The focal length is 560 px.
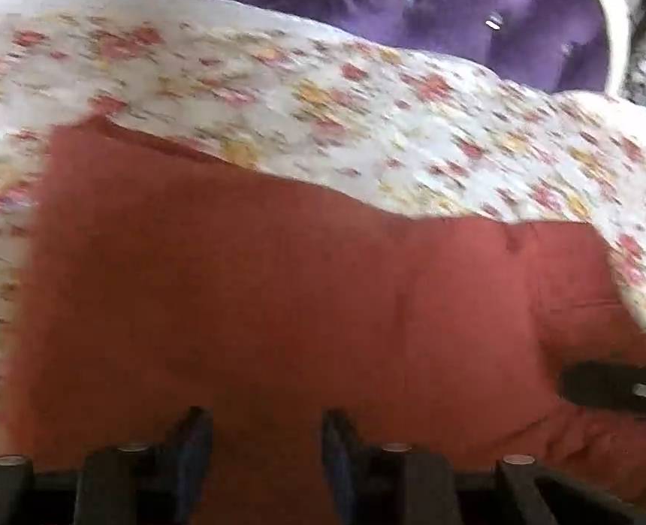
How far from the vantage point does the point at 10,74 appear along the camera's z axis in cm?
29.3

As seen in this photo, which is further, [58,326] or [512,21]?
[512,21]

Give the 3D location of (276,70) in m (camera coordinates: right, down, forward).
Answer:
(-0.031, -0.136, 0.380)

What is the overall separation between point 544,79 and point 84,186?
51.3 cm

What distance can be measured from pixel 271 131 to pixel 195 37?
0.126 metres

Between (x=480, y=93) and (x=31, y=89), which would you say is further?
(x=480, y=93)

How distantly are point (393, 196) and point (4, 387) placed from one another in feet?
0.738

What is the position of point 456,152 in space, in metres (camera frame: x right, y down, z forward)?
(0.093, -0.077, 0.376)

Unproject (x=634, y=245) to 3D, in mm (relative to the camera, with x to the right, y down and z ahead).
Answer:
(234, -15, 374)

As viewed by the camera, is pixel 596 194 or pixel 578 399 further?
pixel 596 194

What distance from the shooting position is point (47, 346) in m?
0.175

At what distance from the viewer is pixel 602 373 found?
186mm

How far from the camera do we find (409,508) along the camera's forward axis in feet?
0.262

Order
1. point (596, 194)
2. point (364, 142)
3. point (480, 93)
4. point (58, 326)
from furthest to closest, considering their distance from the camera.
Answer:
point (480, 93) > point (596, 194) > point (364, 142) > point (58, 326)

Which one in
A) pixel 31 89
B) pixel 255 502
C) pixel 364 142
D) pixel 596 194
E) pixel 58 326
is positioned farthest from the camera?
pixel 596 194

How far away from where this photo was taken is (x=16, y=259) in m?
0.205

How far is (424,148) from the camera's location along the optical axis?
1.199 ft

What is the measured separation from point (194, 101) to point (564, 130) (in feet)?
1.146

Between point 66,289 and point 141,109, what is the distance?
15.0 centimetres

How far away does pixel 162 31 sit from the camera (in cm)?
37.9

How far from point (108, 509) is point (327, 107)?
0.324 meters

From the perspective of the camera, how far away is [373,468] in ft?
0.340

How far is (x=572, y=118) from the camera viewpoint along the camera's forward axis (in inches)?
20.49
